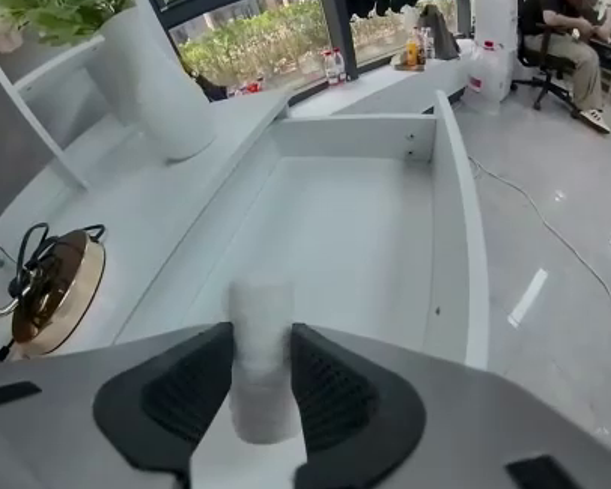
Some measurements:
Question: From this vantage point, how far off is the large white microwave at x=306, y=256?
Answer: Not in view

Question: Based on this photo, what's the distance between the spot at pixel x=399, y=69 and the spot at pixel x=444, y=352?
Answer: 1.659 m

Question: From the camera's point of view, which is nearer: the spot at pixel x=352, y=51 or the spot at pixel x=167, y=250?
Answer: The spot at pixel x=167, y=250

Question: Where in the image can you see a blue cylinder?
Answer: Not in frame

